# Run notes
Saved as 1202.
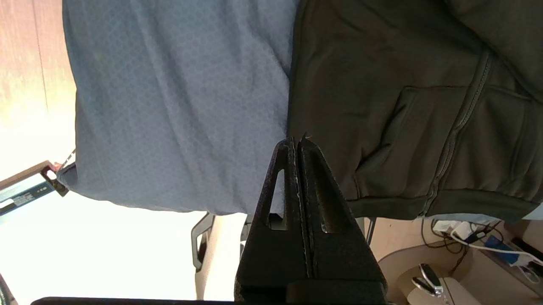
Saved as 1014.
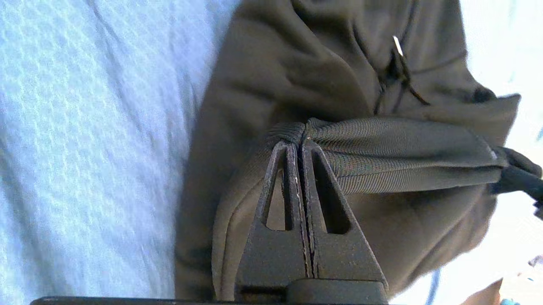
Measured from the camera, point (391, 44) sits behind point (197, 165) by 6.2 centimetres.
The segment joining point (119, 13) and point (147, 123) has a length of 6.8 centimetres.
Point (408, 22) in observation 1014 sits 26.0 centimetres from the camera.
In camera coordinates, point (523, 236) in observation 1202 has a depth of 118.1 centimetres.
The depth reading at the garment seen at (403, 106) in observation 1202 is 32.8 centimetres.
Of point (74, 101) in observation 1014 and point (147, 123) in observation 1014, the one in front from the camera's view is point (74, 101) in observation 1014.
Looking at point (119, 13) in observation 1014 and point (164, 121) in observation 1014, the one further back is point (164, 121) in observation 1014.
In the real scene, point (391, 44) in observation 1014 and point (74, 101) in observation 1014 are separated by 26.1 centimetres, point to point.
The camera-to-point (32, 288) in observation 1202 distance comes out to 97.8 centimetres.
